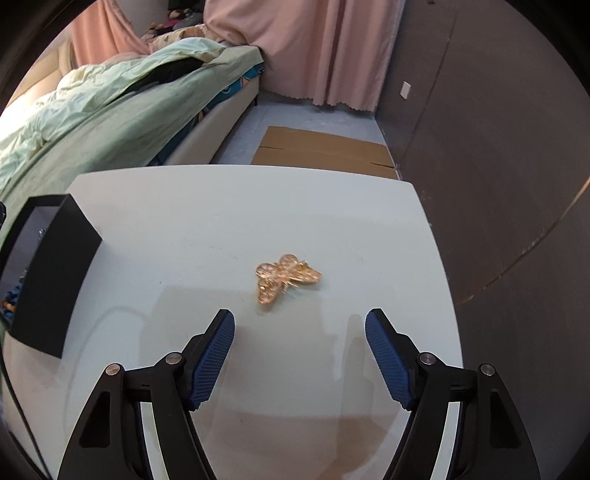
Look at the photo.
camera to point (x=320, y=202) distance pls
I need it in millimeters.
The depth of point (x=320, y=202) is 182 mm.
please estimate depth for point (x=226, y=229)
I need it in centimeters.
Point (x=226, y=229) has a depth from the camera of 16 cm.
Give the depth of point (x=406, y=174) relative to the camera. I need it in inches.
Measured from the camera, point (x=406, y=174) is 35 in away.
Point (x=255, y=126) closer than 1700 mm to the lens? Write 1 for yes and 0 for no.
1
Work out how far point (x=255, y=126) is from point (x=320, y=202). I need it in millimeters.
distance from point (x=255, y=126) to point (x=320, y=202) is roughly 1161 mm
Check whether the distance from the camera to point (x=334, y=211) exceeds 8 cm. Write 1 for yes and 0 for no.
1
